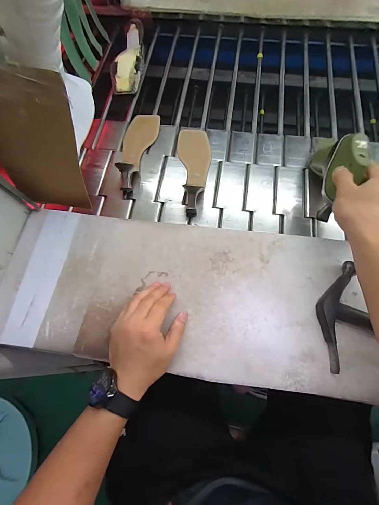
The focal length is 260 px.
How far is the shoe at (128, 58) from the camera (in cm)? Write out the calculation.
Edges: (138, 19), (119, 94)
Physical size across the view ≈ 20.8 cm
Size in pixels = √((138 - 119)² + (94 - 19)²) = 77 px
Depth = focal length · physical size / size in pixels = 260 · 20.8 / 77 = 70.2 cm
